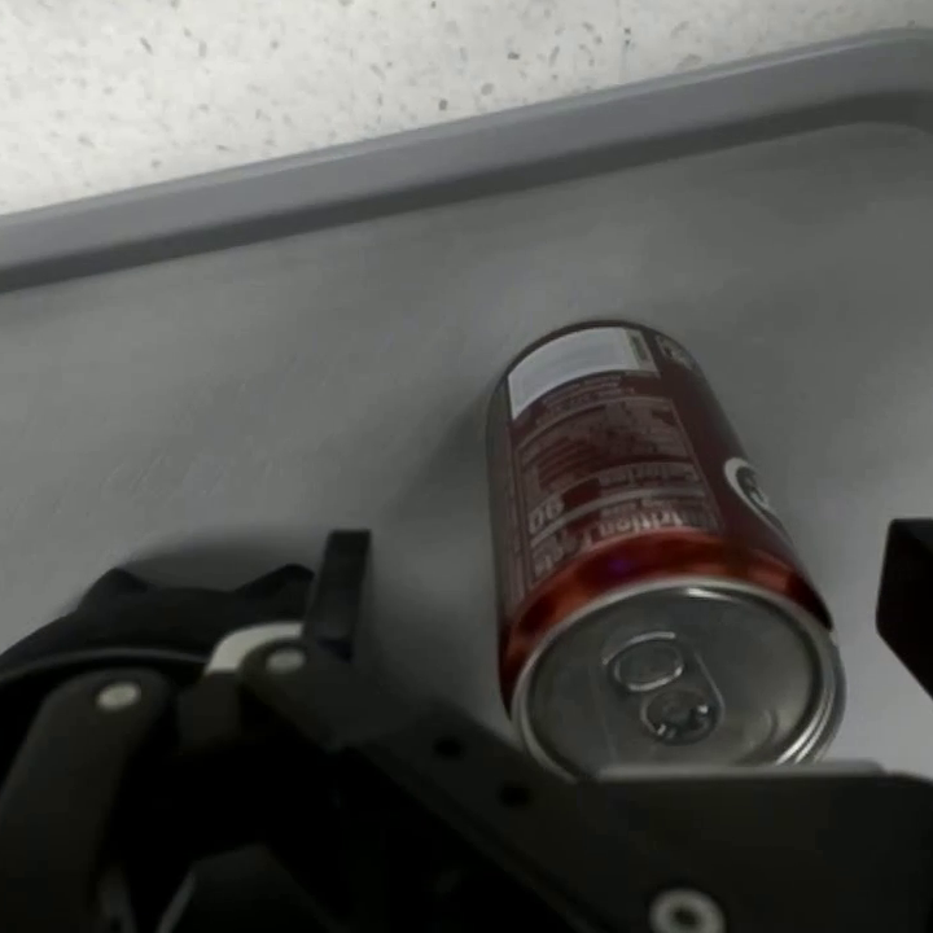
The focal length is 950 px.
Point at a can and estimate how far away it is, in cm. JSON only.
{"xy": [669, 658], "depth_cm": 15.3}
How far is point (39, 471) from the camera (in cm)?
25.4
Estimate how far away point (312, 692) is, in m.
0.103
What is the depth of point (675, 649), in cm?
15.2
